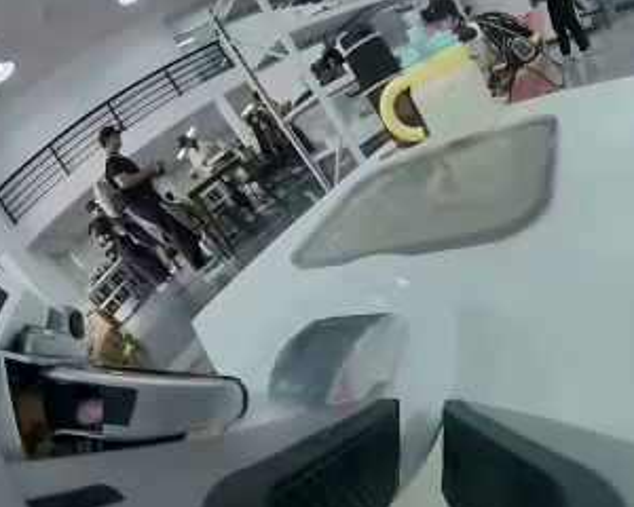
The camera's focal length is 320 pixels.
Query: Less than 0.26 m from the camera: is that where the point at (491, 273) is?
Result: Yep.
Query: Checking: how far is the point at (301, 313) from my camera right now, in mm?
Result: It's 349 mm away.
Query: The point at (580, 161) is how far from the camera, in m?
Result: 0.219 m from the camera.
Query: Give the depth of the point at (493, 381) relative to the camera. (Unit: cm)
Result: Looks like 14.4 cm.
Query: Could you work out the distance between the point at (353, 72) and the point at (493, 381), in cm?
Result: roughly 60.9 cm
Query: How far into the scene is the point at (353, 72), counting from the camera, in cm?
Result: Maybe 57.9 cm.
